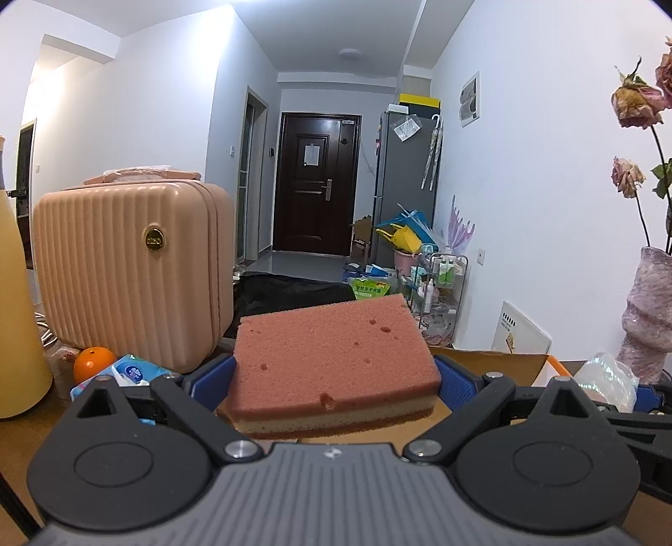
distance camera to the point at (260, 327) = 6.4 inches
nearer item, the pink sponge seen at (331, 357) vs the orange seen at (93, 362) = the pink sponge
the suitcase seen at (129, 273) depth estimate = 11.8 inches
